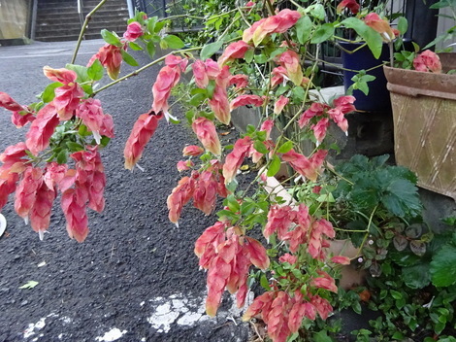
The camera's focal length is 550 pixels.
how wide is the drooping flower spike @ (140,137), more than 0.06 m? Nope.
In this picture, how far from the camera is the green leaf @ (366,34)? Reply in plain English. Its depth is about 0.679 m.
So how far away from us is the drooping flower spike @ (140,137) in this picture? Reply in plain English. Maybe 0.648 m.
